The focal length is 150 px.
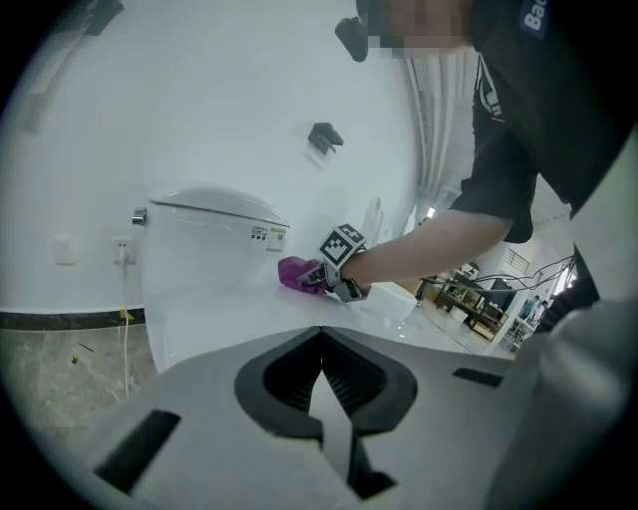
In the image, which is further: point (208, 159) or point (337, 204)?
point (337, 204)

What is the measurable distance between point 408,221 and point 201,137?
5091mm

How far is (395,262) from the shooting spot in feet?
0.83

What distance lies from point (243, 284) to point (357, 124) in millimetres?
1190

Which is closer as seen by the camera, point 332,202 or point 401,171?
point 332,202

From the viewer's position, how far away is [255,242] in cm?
39.5

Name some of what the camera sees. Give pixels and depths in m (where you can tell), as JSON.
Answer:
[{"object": "cloth", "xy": [297, 272], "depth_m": 0.400}, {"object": "lid", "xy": [230, 324]}]

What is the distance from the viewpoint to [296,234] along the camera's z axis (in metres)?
0.95

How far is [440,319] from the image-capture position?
2.20 meters

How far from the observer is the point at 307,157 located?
72.1 centimetres

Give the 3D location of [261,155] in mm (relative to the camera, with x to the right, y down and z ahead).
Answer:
(-244, -411, 544)

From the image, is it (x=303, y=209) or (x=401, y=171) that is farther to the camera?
(x=401, y=171)

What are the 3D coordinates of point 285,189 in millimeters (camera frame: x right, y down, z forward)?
(-175, -327, 724)

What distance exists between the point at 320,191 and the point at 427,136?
2383mm

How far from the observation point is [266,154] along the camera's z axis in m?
0.56

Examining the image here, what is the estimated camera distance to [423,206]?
4.42 metres

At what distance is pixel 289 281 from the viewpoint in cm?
41.0

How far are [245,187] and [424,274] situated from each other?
669 mm
